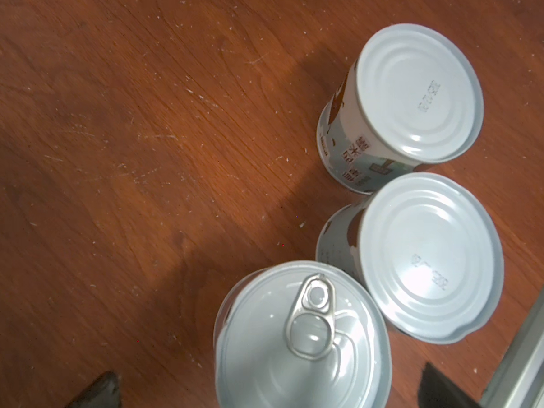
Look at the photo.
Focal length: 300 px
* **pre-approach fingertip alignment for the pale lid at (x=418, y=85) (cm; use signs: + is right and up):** [8.2, 7.1]
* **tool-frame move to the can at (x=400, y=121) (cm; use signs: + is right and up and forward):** [6.9, 5.6, 9.6]
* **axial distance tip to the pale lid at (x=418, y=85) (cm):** 11.2
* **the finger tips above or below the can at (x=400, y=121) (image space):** below
